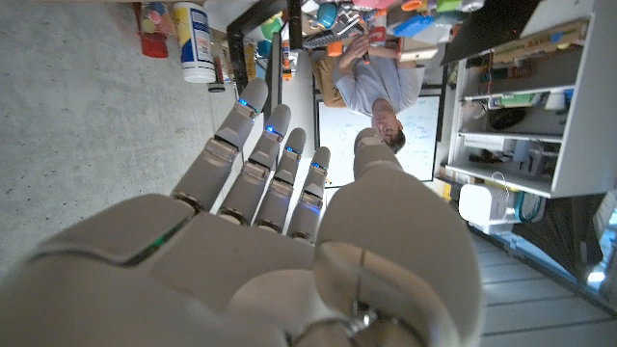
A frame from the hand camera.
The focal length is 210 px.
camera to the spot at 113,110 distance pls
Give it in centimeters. 52.0 cm
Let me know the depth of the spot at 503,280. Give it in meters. 1.813 m
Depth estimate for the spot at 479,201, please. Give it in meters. 1.679 m
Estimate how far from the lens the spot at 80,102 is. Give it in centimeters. 44.5 cm
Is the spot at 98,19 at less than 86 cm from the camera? yes
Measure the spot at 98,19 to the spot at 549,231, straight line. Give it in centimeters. 238.0 cm
